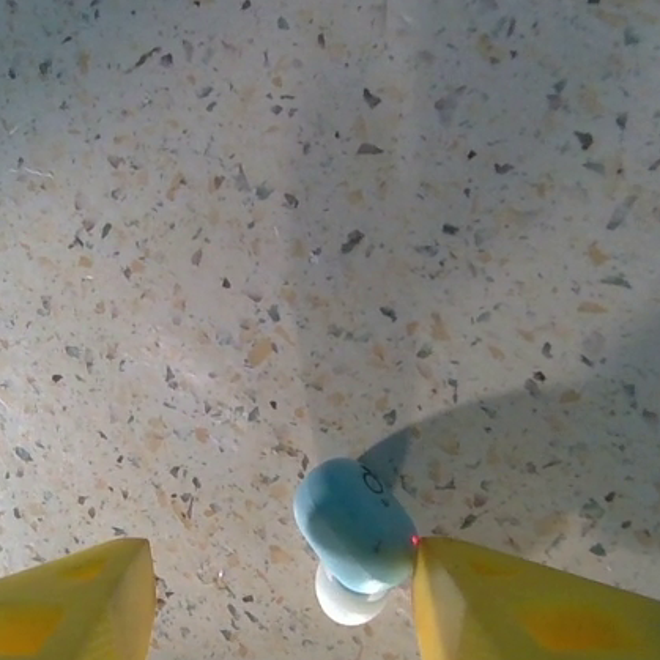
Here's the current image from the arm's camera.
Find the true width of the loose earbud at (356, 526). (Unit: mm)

16 millimeters

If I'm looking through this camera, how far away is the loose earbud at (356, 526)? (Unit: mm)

95 millimeters

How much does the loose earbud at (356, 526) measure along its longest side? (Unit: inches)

1.1 inches

